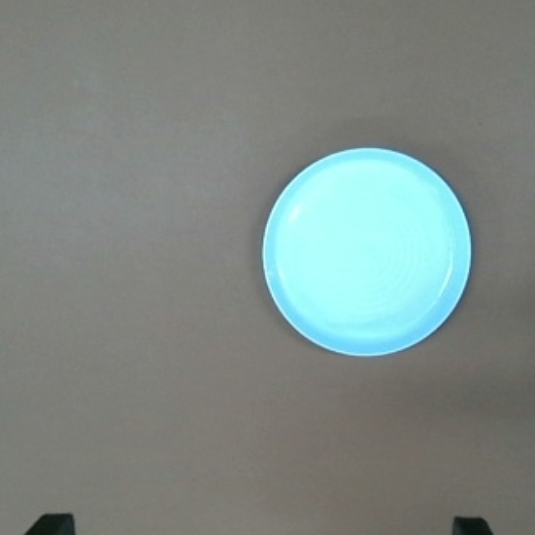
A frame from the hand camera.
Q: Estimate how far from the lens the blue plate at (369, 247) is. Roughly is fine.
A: Approximately 58 cm.
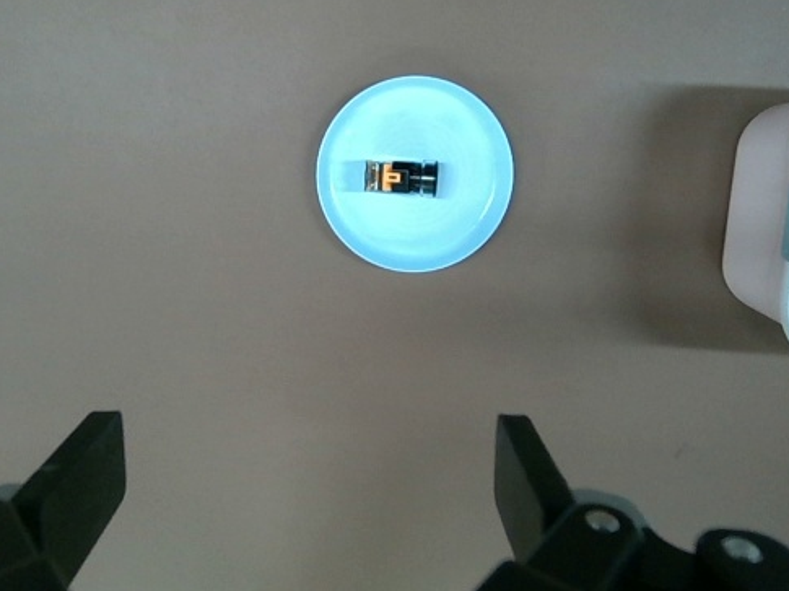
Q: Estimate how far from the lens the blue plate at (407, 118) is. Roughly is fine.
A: Approximately 60 cm.
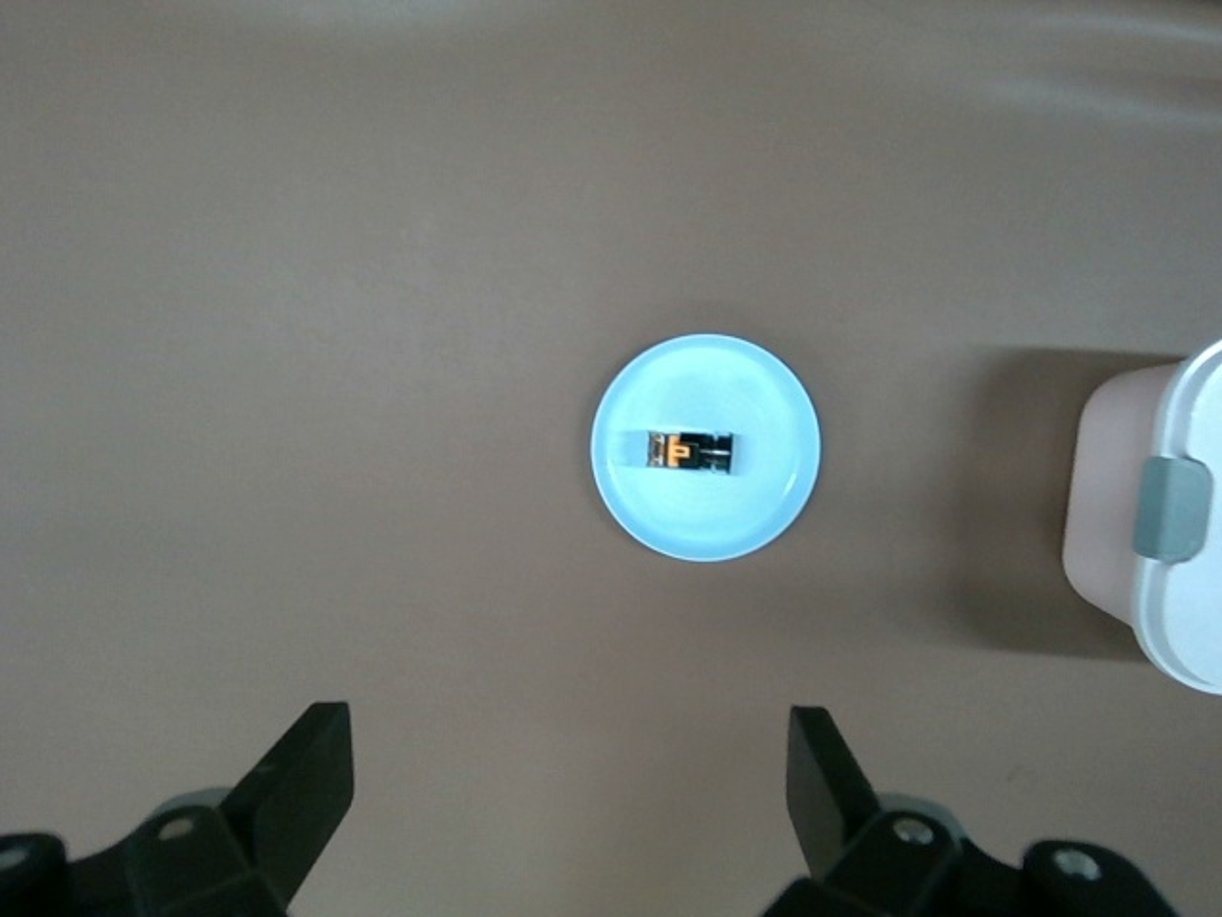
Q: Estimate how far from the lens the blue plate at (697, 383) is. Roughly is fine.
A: Approximately 61 cm.
